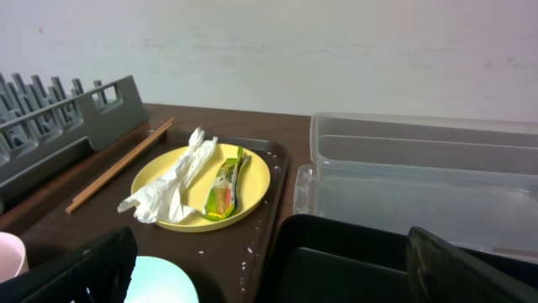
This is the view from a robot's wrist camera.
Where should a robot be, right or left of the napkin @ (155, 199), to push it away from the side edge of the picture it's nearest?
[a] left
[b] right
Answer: a
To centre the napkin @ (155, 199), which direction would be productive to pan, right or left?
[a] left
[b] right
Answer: a
